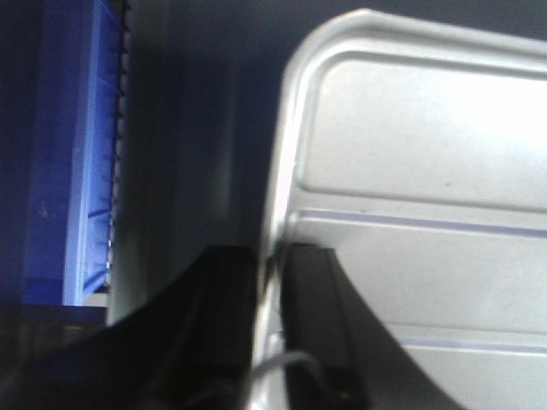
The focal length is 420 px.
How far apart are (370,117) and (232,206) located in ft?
0.190

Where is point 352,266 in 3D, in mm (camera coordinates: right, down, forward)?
(28, 26, 135)

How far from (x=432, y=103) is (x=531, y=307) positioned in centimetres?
8.1

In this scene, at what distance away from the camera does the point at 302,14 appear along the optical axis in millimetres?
146

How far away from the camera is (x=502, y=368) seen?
0.146 meters

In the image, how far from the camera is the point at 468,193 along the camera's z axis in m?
0.141

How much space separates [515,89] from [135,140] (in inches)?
4.60

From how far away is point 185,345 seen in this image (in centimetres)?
7.0

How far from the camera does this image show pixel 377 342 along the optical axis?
7.4cm

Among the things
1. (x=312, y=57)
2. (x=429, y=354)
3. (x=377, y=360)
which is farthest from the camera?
(x=429, y=354)

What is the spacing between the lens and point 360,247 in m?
0.139

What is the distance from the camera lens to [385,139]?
11.9cm

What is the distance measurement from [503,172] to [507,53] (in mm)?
42

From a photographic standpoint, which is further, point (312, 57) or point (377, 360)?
point (312, 57)

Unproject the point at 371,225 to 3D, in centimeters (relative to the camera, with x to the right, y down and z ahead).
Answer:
(3.6, 1.3, 13.9)

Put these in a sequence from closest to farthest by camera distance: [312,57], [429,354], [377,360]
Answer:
[377,360], [312,57], [429,354]

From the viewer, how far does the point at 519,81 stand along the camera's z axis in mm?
115

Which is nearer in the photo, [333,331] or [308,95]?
[333,331]

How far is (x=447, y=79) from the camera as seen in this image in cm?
11.5

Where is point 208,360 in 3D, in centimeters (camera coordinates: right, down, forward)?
(-0.9, 3.0, 7.3)

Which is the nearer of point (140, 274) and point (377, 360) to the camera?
point (377, 360)

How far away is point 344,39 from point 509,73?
0.046m
